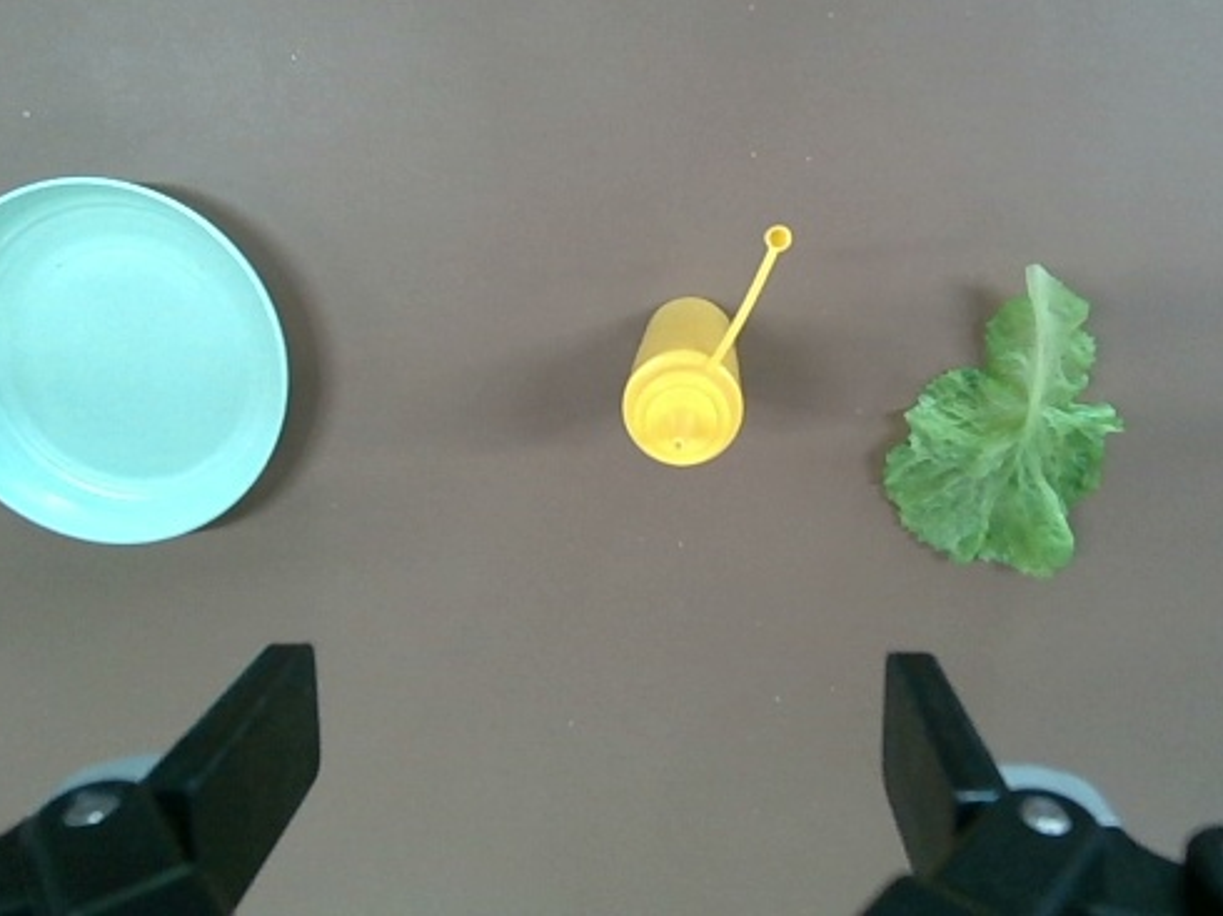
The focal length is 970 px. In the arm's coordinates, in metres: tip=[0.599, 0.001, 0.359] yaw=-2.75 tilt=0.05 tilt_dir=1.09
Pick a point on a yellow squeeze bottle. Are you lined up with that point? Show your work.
Yellow squeeze bottle: pixel (680, 398)
Spot straight below the gripper: (660, 395)
Error right in the picture ≈ 0.007 m
Error up in the picture ≈ -0.001 m
Picture right, in the arm's axes = (cos(yaw), sin(yaw)) = (cos(-2.75), sin(-2.75)) = (-0.924, -0.382)
Picture up, in the arm's axes = (-sin(yaw), cos(yaw)) = (0.382, -0.924)
Move = error right × picture right + error up × picture up = 0.007 × (-0.924, -0.382) + (-0.001) × (0.382, -0.924) = (-0.007, -0.002) m
Target = tip + move = (0.599, 0.001) + (-0.007, -0.002) = (0.592, -0.001) m
Length of the move = √((-0.007)² + (-0.002)²) = 0.007 m
Lined up (within 0.02 m)? 0.007 < 0.02, so yes
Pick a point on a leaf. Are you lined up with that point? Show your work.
Leaf: pixel (1002, 453)
Spot straight below the gripper: (660, 395)
Error right in the picture ≈ 0.173 m
Error up in the picture ≈ -0.063 m
Picture right, in the arm's axes = (cos(yaw), sin(yaw)) = (cos(-2.75), sin(-2.75)) = (-0.924, -0.382)
Picture up, in the arm's axes = (-sin(yaw), cos(yaw)) = (0.382, -0.924)
Move = error right × picture right + error up × picture up = 0.173 × (-0.924, -0.382) + (-0.063) × (0.382, -0.924) = (-0.184, -0.008) m
Target = tip + move = (0.599, 0.001) + (-0.184, -0.008) = (0.415, -0.007) m
Length of the move = √((-0.184)² + (-0.008)²) = 0.184 m
Lined up (within 0.02 m)? 0.184 ≥ 0.02, so no
